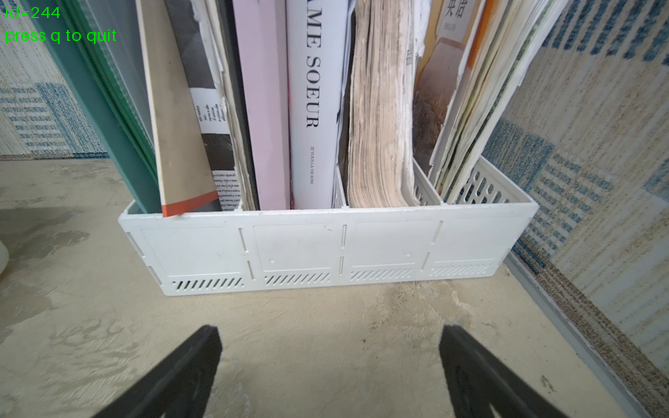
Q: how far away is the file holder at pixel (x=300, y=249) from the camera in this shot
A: around 20 centimeters
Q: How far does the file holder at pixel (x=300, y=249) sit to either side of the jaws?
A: 3 centimeters to the left
